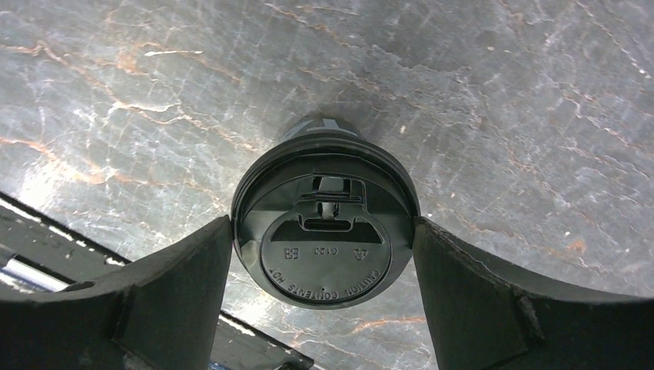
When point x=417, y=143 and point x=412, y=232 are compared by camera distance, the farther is point x=417, y=143.
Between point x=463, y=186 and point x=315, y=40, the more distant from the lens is point x=463, y=186.
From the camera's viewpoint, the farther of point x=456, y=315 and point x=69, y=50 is point x=69, y=50.
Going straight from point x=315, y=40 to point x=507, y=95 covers five inches.
